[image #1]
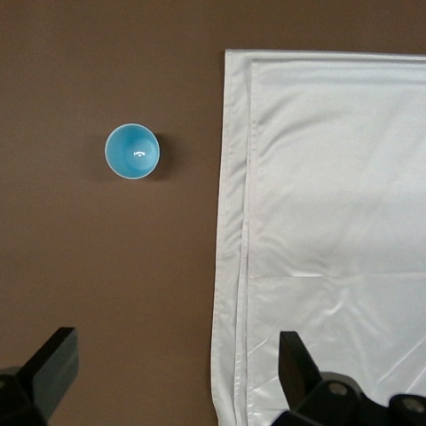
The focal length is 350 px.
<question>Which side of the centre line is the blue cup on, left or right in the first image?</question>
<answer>left</answer>
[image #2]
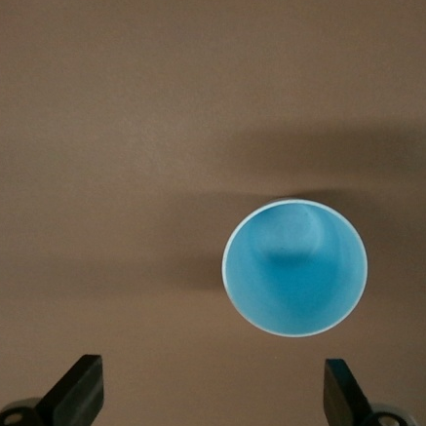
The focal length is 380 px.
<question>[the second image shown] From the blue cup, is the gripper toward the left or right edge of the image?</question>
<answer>left</answer>
